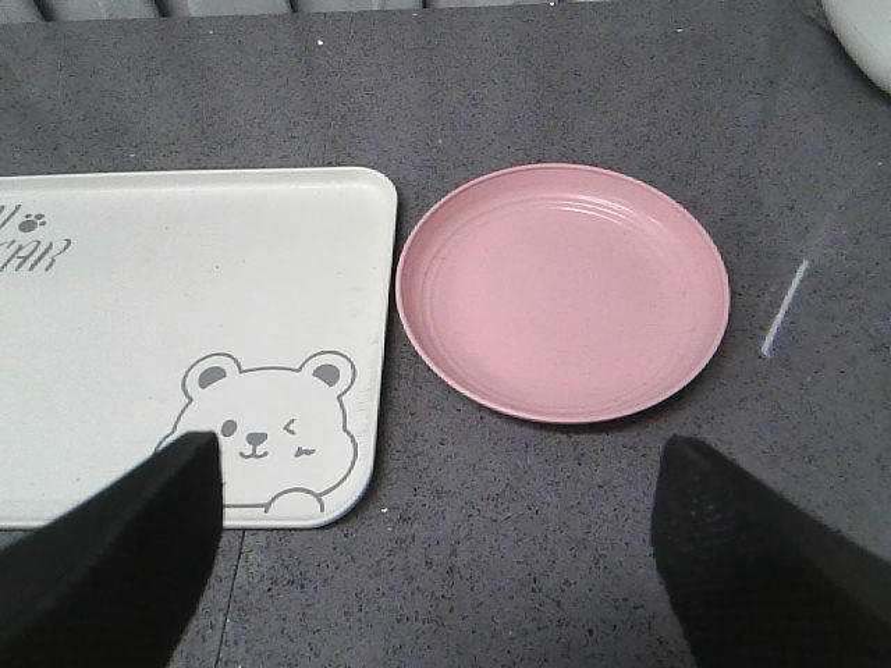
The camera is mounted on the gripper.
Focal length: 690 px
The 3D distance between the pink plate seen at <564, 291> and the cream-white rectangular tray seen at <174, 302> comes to 26 cm.
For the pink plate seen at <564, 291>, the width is 20 cm.
